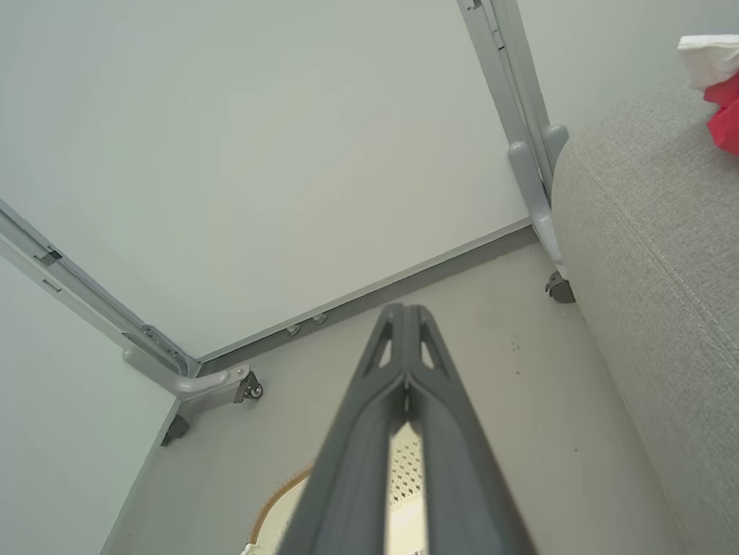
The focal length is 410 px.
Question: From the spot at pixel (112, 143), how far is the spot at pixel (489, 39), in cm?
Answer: Around 71.9cm

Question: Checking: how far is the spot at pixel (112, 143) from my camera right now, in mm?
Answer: Around 815mm

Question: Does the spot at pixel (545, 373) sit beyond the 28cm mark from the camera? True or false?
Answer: True

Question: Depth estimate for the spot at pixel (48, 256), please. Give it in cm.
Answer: Around 95.8cm

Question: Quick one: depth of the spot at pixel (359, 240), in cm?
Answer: Around 90.4cm

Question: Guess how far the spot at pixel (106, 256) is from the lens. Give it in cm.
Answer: Around 97.4cm

